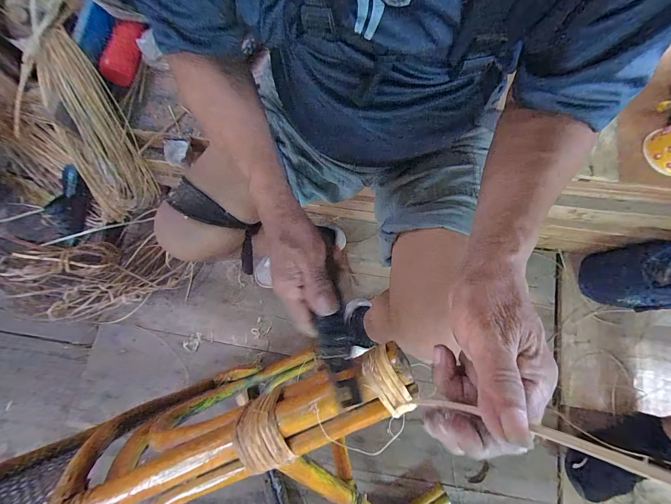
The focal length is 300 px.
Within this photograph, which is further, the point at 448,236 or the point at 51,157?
the point at 51,157

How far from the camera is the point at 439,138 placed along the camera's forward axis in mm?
356

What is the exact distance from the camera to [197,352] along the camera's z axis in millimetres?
769

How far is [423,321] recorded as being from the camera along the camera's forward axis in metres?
0.310

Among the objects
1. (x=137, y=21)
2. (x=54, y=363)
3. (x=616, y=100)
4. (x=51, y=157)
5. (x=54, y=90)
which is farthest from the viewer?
(x=51, y=157)

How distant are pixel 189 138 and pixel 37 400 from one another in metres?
0.780

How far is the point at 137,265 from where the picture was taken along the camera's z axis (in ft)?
2.581

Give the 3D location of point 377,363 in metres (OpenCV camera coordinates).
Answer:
(0.035, 0.092, 0.246)

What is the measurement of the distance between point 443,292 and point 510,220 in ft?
0.350

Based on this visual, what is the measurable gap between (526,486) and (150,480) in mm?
817

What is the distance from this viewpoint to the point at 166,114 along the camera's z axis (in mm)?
593

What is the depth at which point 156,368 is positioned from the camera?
2.423ft

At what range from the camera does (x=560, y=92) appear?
24.5 centimetres

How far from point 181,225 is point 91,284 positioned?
557 millimetres

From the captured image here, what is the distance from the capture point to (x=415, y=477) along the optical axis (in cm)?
70.1

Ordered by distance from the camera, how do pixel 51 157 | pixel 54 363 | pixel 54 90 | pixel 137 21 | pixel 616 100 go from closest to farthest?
pixel 616 100, pixel 54 90, pixel 137 21, pixel 54 363, pixel 51 157

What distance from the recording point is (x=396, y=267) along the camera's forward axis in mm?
394

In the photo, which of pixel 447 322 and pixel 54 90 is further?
pixel 54 90

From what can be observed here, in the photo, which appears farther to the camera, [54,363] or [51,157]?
[51,157]

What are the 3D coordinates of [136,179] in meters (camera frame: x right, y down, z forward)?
(-0.444, -0.161, 0.662)

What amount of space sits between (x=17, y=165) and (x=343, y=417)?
1.272 meters

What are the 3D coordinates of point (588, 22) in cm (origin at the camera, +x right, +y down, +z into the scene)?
(15.5, -14.1, 18.2)

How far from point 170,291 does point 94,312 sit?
196 millimetres
